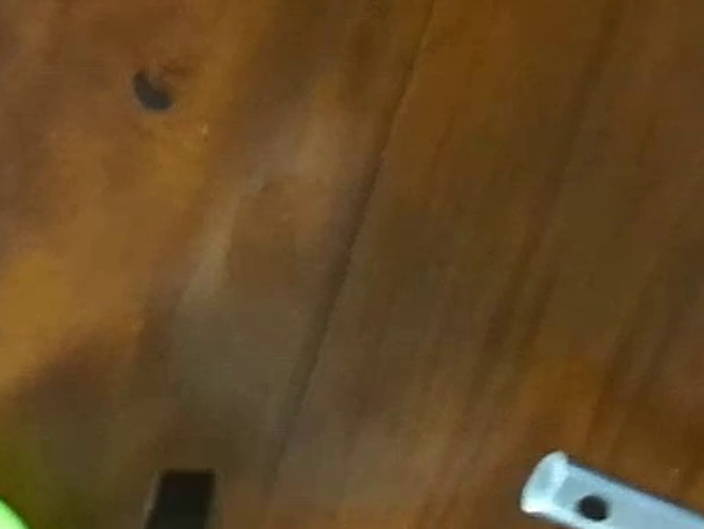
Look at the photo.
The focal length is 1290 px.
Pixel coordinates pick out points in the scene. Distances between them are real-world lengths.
- Distance (pixel (381, 392), pixel (86, 445)): 0.13 m.
- pixel (694, 475) depth estimate: 0.56 m.
- pixel (171, 171)–pixel (546, 371) distance: 0.18 m.
- depth reading for pixel (67, 283): 0.55 m.
- d(pixel (620, 384), pixel (67, 283)): 0.24 m.
